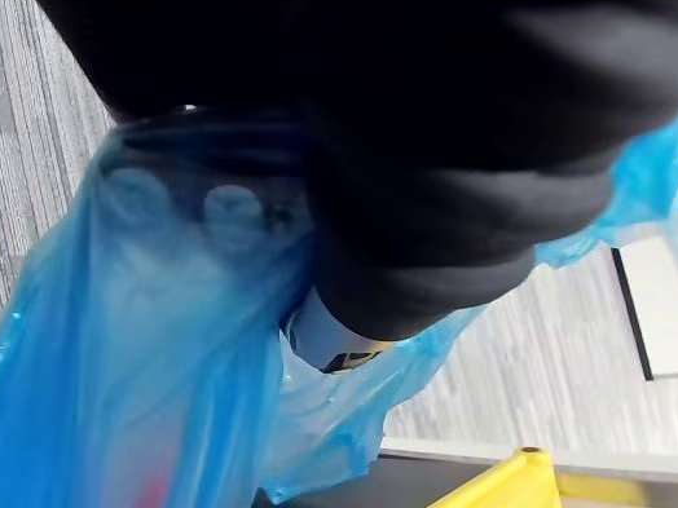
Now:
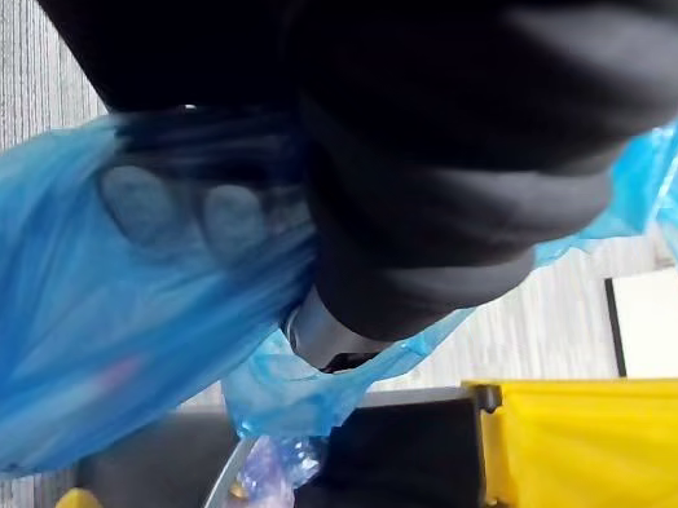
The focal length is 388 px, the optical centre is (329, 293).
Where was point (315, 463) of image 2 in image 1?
hidden
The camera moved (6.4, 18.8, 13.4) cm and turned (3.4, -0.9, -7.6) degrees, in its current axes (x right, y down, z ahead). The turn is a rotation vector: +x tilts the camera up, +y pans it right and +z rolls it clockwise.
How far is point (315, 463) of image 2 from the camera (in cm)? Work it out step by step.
In image 1: hidden, so can't triangulate
Estimated depth ~ 49.7 cm
